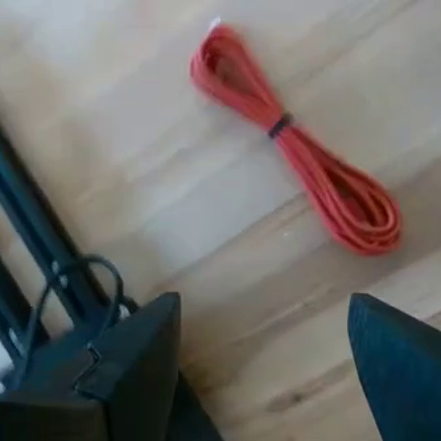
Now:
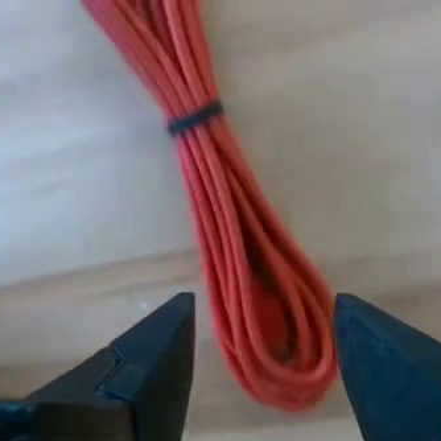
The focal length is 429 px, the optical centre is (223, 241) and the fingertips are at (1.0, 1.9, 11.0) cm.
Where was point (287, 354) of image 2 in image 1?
[369, 222]
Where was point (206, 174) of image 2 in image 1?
[297, 152]
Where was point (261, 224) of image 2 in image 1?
[335, 161]
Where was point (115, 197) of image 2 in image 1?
[254, 181]
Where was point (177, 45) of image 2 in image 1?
[259, 91]
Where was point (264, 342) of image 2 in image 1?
[356, 218]
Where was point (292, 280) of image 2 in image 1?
[361, 186]
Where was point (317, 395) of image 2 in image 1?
[395, 236]
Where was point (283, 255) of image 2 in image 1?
[352, 172]
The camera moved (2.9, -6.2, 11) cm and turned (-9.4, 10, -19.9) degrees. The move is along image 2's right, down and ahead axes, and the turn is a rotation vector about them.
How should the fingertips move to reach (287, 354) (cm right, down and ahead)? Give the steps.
In image 1: (369, 222)
Lens distortion: small
Corrected for the turn = (369, 222) rotated by (9.4, -10, 19.9) degrees = (302, 191)
Shift in y = 191 − 354 = -163 px
Pixels from centre = 191 − 241 = -50 px
Depth = (focal length × move down − pixels from centre × move ahead) / shift = (429 × (-6.2) − (-50) × 11) / (-163) = (-2659.8 − (-550)) / (-163) = -2109.8 / (-163) = 12.9 cm
Right of the camera = (x − centre x) × depth / focal length = (287 − 223) × 12.9 / 429 = 1.9 cm
Down from the camera = (y − centre y) × depth / focal length = (354 − 241) × 12.9 / 429 = 3.4 cm
From the fingertips = (right, down, depth) − fingertips = (1.9, 3.4, 12.9) − (1.0, 1.9, 11.0) = (0.9, 1.5, 1.9) cm
Between the fingers? no
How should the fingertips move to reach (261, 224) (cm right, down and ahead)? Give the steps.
In image 1: (335, 161)
Lens distortion: small
Corrected for the turn = (335, 161) rotated by (9.4, -10, 19.9) degrees = (294, 122)
Shift in y = 122 − 224 = -102 px
Pixels from centre = 122 − 241 = -119 px
Depth = (focal length × move down − pixels from centre × move ahead) / shift = (429 × (-6.2) − (-119) × 11) / (-102) = (-2659.8 − (-1309)) / (-102) = -1350.8 / (-102) = 13.2 cm
Right of the camera = (x − centre x) × depth / focal length = (261 − 223) × 13.2 / 429 = 1.2 cm
Down from the camera = (y − centre y) × depth / focal length = (224 − 241) × 13.2 / 429 = -0.5 cm
From the fingertips = (right, down, depth) − fingertips = (1.2, -0.5, 13.2) − (1.0, 1.9, 11.0) = (0.2, -2.4, 2.2) cm
Between the fingers? no
